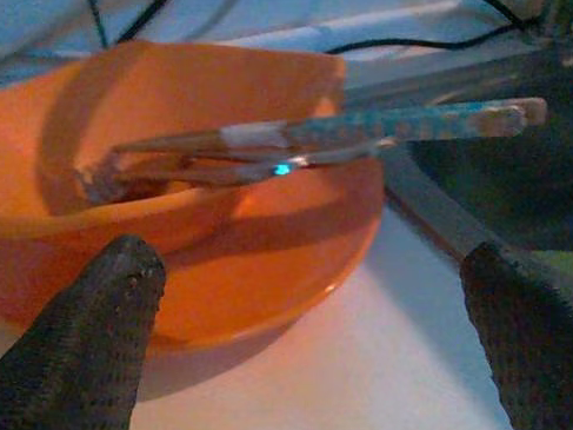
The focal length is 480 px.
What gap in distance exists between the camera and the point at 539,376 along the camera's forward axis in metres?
0.07

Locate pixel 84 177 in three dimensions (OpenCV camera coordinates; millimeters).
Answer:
(-111, -20, 257)

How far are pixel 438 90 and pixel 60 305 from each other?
348mm

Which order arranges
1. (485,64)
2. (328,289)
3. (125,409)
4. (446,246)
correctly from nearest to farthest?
(125,409), (328,289), (446,246), (485,64)

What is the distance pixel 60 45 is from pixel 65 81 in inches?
3.03

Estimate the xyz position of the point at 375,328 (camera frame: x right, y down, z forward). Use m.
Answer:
(0.034, 0.044, 0.182)

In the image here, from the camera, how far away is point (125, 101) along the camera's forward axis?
28.1 cm

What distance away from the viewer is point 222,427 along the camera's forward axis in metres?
0.15

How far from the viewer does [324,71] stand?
233mm

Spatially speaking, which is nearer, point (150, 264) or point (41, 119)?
point (150, 264)

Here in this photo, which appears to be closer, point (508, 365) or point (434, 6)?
point (508, 365)

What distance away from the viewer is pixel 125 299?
0.259 feet

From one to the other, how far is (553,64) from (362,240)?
30.4 centimetres

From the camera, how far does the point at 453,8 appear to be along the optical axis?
1.398 ft

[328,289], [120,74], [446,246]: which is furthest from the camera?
[120,74]

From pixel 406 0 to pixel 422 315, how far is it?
322mm

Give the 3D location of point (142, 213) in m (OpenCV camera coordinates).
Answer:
(-0.044, 0.000, 0.144)

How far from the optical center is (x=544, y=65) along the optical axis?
39.7 cm

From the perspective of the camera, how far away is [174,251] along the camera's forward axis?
21.0 centimetres

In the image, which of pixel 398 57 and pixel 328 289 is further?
pixel 398 57

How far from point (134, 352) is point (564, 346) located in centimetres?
6.8

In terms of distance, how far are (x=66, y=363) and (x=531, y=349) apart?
2.72 inches

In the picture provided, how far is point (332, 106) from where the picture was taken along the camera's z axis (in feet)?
0.66
